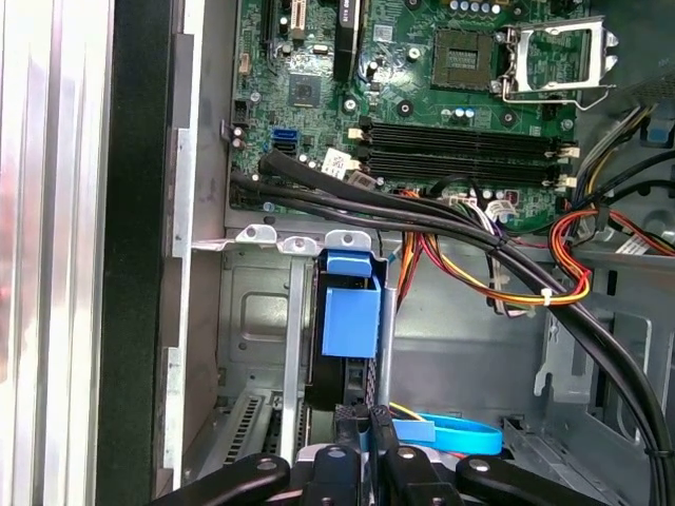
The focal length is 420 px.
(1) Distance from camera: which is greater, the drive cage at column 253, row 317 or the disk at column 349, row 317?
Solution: the drive cage
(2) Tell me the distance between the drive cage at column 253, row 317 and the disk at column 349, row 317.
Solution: roughly 16.9 centimeters
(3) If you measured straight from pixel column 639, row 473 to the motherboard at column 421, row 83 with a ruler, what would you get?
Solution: roughly 27.1 centimeters
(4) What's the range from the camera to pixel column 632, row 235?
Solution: roughly 28.2 centimeters
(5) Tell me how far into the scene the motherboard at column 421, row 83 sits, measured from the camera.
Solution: roughly 29.3 centimeters
